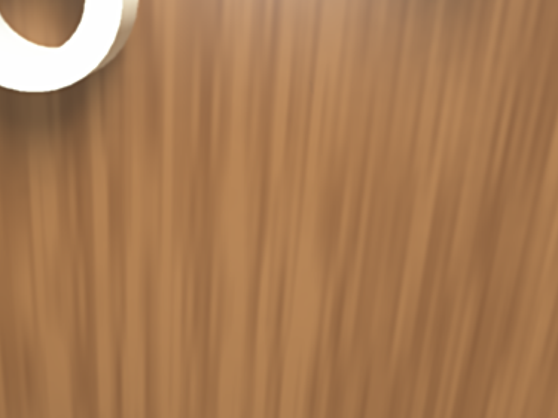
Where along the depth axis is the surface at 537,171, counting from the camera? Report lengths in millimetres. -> approximately 203mm
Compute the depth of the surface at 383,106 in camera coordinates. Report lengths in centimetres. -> approximately 19.8cm
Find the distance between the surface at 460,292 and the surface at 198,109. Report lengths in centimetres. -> approximately 9.9cm
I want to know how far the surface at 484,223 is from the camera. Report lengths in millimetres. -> approximately 209mm
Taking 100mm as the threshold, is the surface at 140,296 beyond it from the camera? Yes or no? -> yes
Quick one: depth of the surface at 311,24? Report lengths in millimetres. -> approximately 191mm
